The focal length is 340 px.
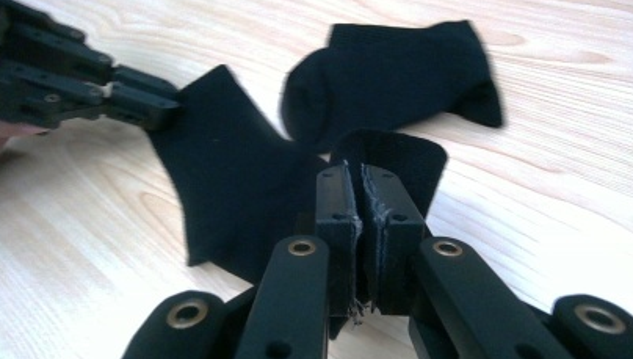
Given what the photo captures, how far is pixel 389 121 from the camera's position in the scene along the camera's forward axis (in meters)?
0.204

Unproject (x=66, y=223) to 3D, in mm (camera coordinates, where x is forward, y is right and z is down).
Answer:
(215, -158, 28)

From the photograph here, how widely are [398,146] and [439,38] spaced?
0.141m

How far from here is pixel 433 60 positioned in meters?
0.216

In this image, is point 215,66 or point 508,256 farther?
point 215,66

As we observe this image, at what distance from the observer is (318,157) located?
0.204 m

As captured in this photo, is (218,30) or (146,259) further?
(218,30)

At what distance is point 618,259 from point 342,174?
5.73 inches

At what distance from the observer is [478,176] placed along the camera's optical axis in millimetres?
185

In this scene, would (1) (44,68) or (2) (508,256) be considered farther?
(1) (44,68)

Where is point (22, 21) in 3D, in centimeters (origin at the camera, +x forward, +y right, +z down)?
(20.2, -17.3, -9.3)

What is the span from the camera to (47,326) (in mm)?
181

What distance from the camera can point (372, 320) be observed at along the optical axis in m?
0.155

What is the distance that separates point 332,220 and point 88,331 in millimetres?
171

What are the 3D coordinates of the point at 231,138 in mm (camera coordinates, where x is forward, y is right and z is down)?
(222, -55, -27)

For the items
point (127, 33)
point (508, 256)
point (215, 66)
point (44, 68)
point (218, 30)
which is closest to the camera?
point (508, 256)

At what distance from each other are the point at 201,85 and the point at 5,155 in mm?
157

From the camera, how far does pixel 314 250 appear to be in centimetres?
7.1

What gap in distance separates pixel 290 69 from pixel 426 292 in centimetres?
21.8

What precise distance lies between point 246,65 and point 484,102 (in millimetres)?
173

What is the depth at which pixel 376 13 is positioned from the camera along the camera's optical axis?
271mm

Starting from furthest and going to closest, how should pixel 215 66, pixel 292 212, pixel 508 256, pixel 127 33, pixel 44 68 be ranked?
pixel 127 33 → pixel 215 66 → pixel 44 68 → pixel 292 212 → pixel 508 256

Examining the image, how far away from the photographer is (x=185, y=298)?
0.199 ft
